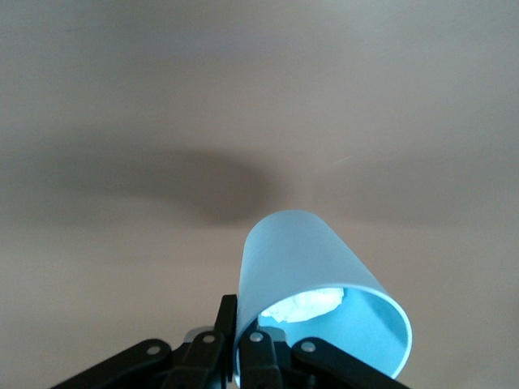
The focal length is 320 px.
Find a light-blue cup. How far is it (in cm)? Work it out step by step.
Position in the image: (294, 255)
Endpoints: (238, 292), (388, 294)
Size in the image = sqrt((388 - 238)**2 + (294 - 292)**2) = 150 px
Real size ~ 6.2 cm
Distance from the camera = focal length * real size / size in the image = 320 * 6.2 / 150 = 13.2 cm
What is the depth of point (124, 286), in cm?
34.9
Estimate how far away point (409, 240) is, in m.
0.298
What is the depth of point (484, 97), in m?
0.217
